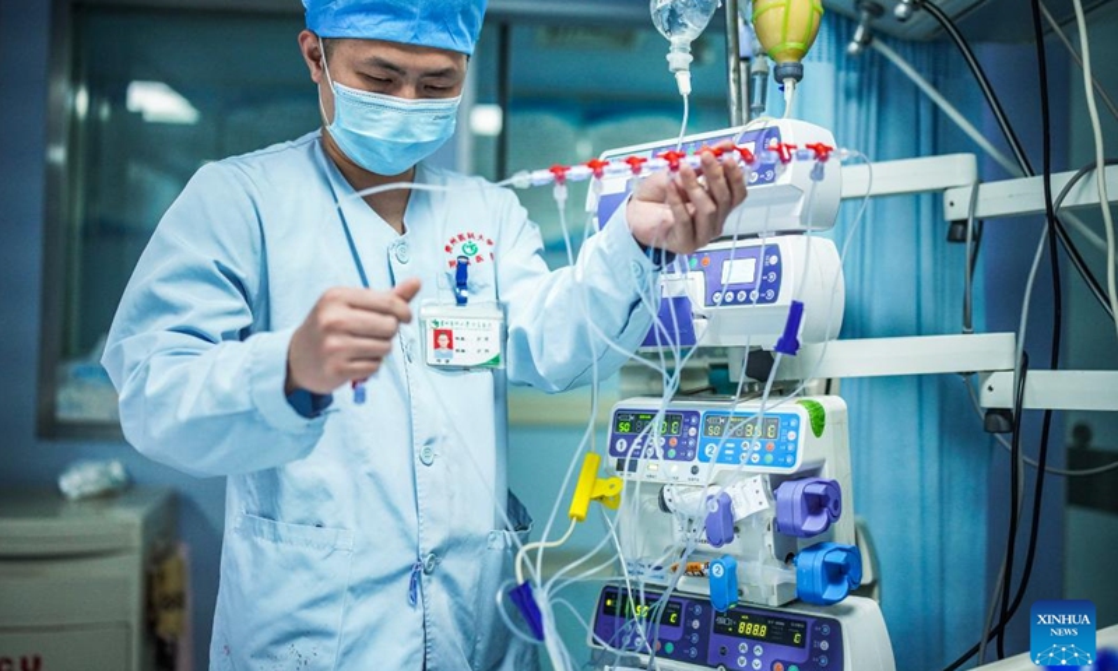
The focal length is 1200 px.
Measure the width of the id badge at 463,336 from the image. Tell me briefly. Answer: To grasp the id badge at 463,336, the gripper must open about 0.09 m.
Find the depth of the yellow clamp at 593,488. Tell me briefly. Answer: Seen from the camera, the yellow clamp at 593,488 lies at a depth of 1.33 m.
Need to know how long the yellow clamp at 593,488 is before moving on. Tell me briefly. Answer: A ruler laid along the yellow clamp at 593,488 would read about 0.07 m.
